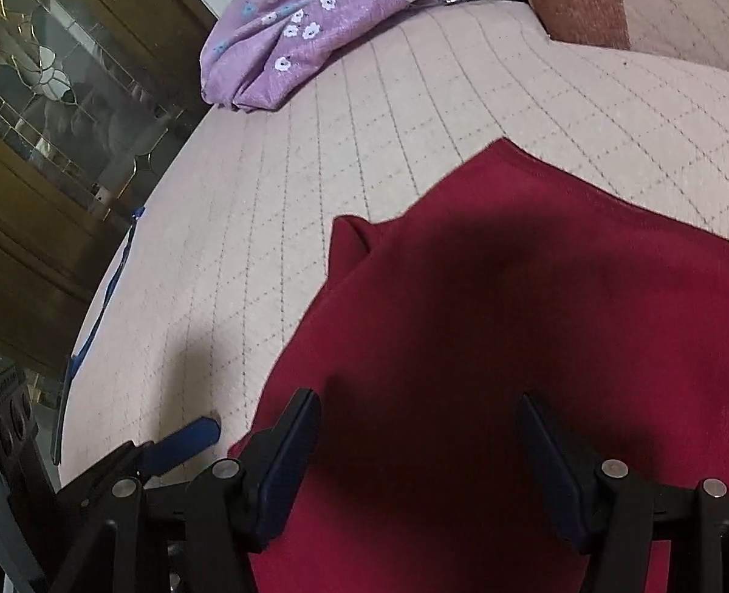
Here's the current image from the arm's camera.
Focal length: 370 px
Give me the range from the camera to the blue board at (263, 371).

not in view

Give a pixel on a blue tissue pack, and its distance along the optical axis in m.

no blue tissue pack visible

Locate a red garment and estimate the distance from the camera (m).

(588, 367), 0.110 m

